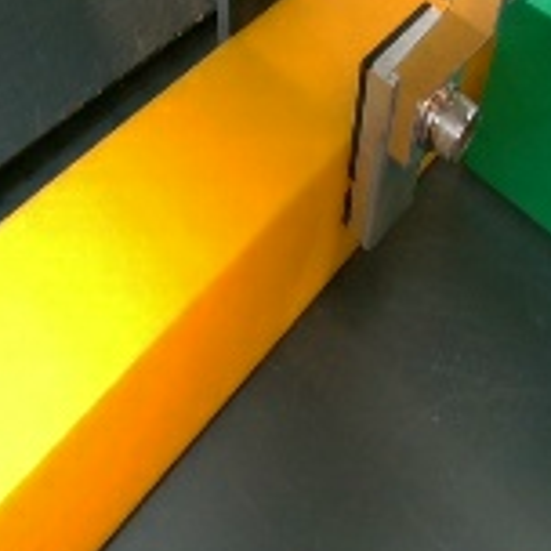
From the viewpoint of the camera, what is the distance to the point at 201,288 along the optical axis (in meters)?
0.102

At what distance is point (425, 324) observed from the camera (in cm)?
14.6

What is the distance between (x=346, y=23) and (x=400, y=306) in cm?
5.5

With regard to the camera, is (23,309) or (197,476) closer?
(23,309)

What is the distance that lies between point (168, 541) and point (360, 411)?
4.9 cm

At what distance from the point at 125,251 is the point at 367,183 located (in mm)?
50

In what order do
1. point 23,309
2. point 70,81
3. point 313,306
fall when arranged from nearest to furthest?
1. point 23,309
2. point 313,306
3. point 70,81

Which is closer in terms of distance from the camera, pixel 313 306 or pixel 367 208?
pixel 367 208

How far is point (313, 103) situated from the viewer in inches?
4.88

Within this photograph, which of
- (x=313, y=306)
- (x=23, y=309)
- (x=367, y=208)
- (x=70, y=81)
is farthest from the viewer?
(x=70, y=81)

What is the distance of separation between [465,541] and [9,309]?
9.7 cm

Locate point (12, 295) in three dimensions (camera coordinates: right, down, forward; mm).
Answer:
(-47, 3, 100)

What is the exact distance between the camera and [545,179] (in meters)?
0.151

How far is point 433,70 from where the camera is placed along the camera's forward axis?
4.11 inches

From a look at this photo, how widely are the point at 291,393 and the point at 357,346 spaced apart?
1.9 cm

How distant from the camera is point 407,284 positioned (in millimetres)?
151

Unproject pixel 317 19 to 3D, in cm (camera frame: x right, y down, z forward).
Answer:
(1.0, -4.7, 13.7)

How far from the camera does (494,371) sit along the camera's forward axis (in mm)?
139

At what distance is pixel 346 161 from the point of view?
123 millimetres

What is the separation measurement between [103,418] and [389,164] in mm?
66

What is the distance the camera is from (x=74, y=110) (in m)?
0.171

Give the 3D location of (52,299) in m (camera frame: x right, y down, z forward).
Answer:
(-0.039, 0.003, 0.100)

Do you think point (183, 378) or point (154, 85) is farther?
point (154, 85)
